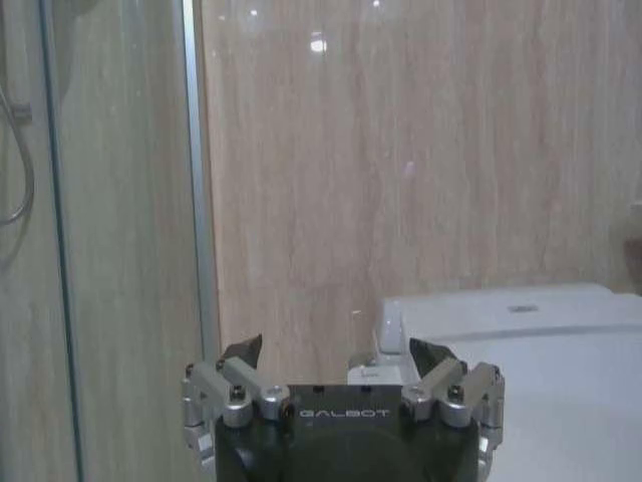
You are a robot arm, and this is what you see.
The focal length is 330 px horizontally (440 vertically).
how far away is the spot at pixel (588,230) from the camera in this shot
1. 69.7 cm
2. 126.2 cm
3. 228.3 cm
1

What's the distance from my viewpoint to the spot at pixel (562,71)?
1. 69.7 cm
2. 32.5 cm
1

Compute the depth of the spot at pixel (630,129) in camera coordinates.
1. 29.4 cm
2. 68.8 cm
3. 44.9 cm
2

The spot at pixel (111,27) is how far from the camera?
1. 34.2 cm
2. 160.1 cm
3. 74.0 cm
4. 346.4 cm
3

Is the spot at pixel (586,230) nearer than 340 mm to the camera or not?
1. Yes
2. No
2

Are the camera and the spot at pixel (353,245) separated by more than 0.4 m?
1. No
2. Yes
2

